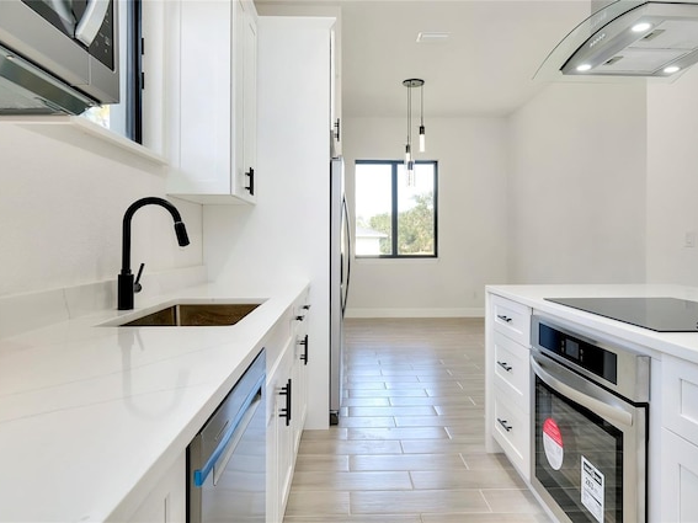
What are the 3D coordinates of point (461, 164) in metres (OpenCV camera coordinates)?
(1.69, -1.47, 6.53)

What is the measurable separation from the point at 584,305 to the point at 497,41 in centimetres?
340

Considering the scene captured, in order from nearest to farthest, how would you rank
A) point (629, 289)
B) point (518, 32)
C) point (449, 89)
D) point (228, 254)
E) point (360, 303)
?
point (629, 289) → point (228, 254) → point (518, 32) → point (449, 89) → point (360, 303)

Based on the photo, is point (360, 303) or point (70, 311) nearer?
point (70, 311)

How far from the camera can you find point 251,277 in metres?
2.59

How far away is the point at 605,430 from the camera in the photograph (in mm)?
1241

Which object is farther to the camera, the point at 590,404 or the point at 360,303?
the point at 360,303

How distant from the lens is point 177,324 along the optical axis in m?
1.72

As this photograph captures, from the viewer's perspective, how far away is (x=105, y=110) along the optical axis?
182 centimetres

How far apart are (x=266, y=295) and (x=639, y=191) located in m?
3.41

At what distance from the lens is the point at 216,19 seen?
6.67 feet

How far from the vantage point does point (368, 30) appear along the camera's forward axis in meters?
3.85

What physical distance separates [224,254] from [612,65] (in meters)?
2.14

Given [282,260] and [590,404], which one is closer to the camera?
[590,404]

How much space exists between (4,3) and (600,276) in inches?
184

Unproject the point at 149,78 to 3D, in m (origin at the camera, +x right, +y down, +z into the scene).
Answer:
(-0.92, -0.84, 2.01)

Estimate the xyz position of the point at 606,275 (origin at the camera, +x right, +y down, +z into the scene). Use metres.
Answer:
(2.45, 0.13, 4.11)

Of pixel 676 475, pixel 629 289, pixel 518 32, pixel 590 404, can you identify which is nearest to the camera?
pixel 676 475

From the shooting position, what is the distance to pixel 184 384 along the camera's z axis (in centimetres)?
69

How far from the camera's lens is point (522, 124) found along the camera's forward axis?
236 inches

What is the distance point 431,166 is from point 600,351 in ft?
18.4

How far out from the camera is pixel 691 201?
2740 mm

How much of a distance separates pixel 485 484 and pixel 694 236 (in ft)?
6.82
